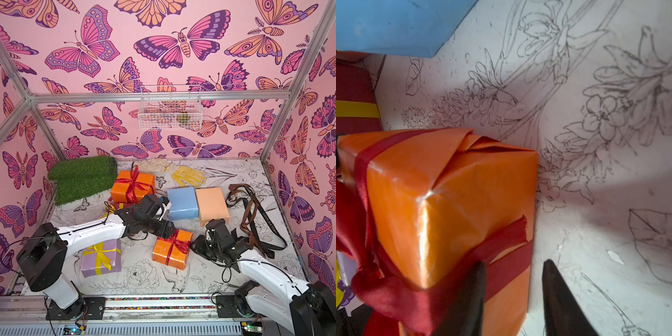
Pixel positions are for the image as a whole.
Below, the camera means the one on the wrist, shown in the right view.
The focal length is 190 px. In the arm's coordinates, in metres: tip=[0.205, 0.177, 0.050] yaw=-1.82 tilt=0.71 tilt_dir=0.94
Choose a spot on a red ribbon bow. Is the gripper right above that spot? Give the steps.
Red ribbon bow: at (504, 233)
Where the gripper would land: (554, 232)
Gap right in the image: about -0.011 m
Gap up in the image: about 0.013 m
Image right, in the arm's axes = (cos(yaw), sin(yaw)) = (cos(-1.82), sin(-1.82)) = (-0.247, -0.969)
Image up, in the arm's axes = (-sin(yaw), cos(yaw)) = (0.969, -0.247)
Move = gap right * image right + gap up * image up = -0.011 * (-0.247, -0.969) + 0.013 * (0.969, -0.247) = (0.015, 0.007) m
Goal = tip + move = (0.205, 0.177) + (0.015, 0.007) = (0.220, 0.184) m
Length of the move = sqrt(0.015^2 + 0.007^2) = 0.017 m
Lined up (within 0.02 m)? 0.017 < 0.02, so yes
